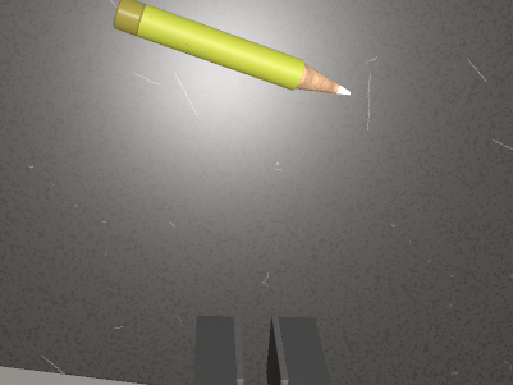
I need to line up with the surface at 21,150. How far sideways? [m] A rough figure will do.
left 0.11
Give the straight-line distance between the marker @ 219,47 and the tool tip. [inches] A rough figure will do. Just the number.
8
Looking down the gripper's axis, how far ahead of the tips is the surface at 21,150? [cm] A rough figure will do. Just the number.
20
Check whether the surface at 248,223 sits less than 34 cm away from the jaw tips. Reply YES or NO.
YES
